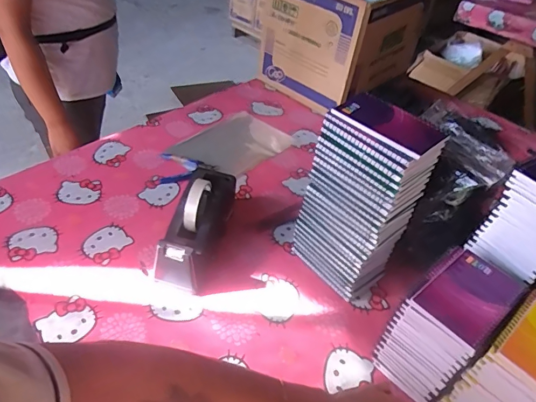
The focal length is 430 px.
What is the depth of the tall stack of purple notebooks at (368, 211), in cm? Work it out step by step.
Edges: (396, 107), (317, 275)
Real size ≈ 28.3 cm
Size in the image = √((396 − 317)² + (275 − 107)²) = 186 px
Depth = focal length × real size ÷ size in the image = 430 × 28.3 ÷ 186 = 65.4 cm
